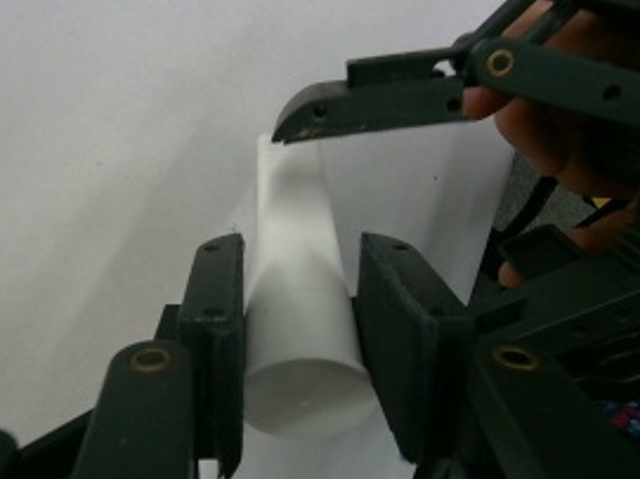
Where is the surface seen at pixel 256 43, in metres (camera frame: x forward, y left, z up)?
(0.224, 0.028, 0.086)

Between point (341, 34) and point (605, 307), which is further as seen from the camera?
point (341, 34)

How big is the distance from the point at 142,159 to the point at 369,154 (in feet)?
0.31

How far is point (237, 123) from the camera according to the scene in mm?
208

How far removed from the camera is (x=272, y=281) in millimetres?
96

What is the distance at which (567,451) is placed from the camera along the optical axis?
5.3cm

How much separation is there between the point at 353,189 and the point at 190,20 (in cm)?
10.1

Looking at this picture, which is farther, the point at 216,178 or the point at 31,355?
the point at 216,178

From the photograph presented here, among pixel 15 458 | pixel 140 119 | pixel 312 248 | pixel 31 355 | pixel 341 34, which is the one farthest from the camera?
pixel 341 34

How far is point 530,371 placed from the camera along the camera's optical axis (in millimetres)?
65

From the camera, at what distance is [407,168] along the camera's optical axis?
0.756ft

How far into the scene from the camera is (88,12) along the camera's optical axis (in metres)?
0.20

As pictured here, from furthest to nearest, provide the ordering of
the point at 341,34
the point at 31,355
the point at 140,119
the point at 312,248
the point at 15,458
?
the point at 341,34
the point at 140,119
the point at 31,355
the point at 312,248
the point at 15,458

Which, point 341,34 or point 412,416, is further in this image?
point 341,34

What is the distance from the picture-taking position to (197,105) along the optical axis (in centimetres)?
20.5

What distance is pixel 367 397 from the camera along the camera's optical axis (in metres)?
0.09

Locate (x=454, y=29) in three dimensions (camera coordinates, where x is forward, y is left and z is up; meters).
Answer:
(0.266, -0.066, 0.105)

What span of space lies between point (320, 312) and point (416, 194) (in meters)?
0.15

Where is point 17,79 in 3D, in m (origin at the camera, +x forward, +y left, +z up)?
(0.182, 0.115, 0.061)

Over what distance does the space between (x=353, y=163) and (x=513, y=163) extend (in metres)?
0.08

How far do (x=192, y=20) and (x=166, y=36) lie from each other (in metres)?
0.01

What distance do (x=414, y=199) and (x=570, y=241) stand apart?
7.4cm

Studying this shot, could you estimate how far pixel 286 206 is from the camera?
0.389 ft
